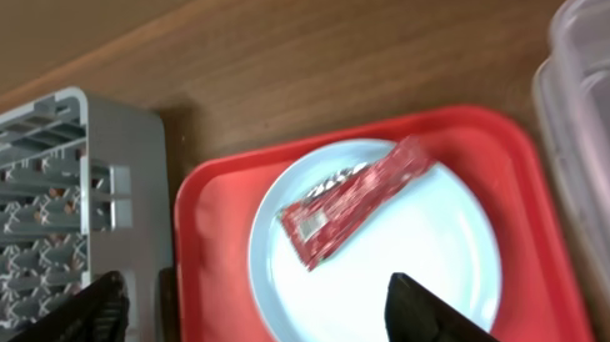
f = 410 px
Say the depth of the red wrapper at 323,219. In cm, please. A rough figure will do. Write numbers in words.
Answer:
thirty-two centimetres
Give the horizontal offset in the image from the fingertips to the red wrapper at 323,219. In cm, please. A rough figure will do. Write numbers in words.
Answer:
right five centimetres
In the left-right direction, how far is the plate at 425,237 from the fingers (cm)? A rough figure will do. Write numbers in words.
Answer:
right thirteen centimetres
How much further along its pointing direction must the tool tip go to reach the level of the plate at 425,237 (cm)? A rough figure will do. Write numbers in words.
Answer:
seventeen centimetres
